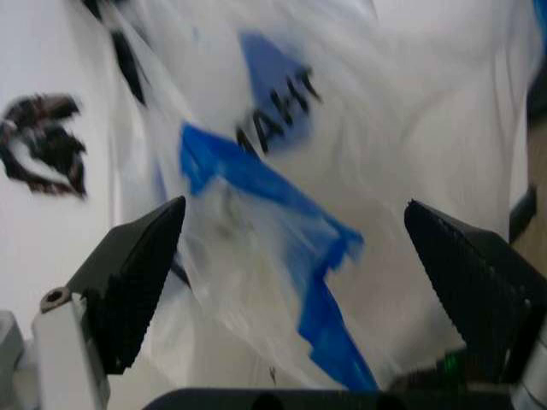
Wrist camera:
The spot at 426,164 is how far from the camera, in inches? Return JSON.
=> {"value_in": 15.9}
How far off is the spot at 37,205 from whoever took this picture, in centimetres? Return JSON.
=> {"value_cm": 22.8}
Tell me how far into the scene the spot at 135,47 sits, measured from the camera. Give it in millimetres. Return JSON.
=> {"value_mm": 229}
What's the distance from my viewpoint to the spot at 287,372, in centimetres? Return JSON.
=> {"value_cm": 36.7}
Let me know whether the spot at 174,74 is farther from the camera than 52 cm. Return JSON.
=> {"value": false}
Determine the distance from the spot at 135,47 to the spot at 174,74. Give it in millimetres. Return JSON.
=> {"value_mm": 34}
